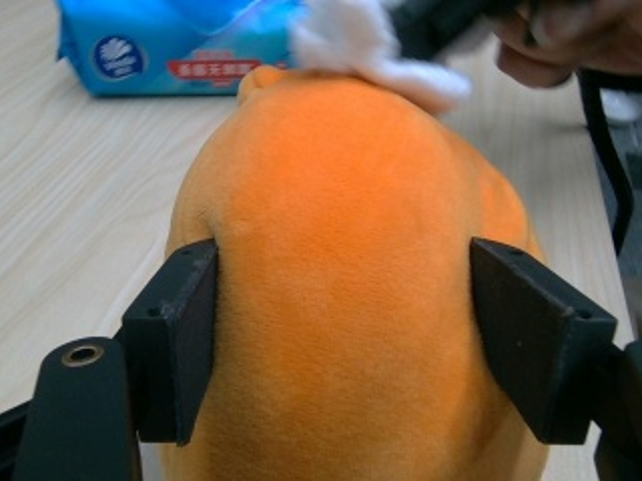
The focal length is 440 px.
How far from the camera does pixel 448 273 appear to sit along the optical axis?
0.295ft

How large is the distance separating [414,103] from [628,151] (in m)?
1.514

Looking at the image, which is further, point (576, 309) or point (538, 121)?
point (538, 121)

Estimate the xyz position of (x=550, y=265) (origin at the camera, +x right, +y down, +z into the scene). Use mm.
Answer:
(115, 13, 221)

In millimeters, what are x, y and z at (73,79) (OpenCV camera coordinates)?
(-187, -122, 321)

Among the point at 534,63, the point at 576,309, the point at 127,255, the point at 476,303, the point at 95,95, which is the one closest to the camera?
the point at 576,309

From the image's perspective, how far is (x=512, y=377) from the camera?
0.080 metres

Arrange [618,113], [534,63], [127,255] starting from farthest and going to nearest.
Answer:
[618,113] → [127,255] → [534,63]

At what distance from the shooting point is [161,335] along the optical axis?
0.063 metres

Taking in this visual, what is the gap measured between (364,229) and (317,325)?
0.070ft

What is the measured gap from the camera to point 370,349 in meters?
0.081

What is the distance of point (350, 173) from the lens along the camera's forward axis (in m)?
0.092

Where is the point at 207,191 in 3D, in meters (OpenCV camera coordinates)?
(-0.026, -0.011, 0.097)

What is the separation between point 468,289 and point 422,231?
0.052 ft

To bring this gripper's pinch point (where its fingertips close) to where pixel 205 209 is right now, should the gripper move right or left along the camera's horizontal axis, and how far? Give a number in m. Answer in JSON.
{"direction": "left", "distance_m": 0.032}

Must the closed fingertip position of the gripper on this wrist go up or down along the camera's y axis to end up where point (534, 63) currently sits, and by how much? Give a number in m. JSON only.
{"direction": "up", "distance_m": 0.086}

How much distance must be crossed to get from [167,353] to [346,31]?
0.098 m

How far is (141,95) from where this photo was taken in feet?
1.011

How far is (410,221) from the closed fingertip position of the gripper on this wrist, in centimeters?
2.9

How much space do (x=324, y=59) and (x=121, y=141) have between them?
0.202 meters

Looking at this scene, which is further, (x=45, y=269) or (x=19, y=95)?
(x=19, y=95)

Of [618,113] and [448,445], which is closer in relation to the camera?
[448,445]

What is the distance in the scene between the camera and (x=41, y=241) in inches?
8.64

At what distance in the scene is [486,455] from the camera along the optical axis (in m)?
0.085

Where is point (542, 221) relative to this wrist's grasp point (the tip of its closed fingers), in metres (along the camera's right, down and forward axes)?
(0.115, -0.018, 0.127)

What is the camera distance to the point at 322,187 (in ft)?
0.296
